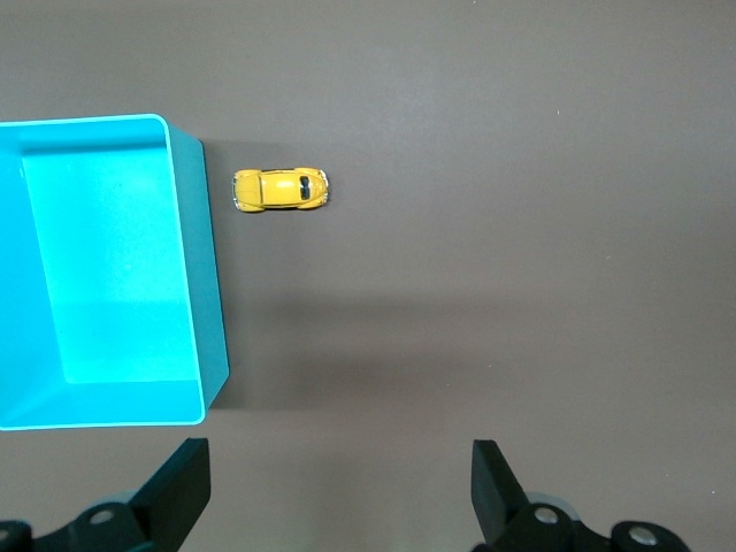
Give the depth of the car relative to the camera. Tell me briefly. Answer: Maybe 0.502 metres.
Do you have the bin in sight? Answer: yes
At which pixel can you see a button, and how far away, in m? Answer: I'd need a view that shows the button, and this one doesn't.
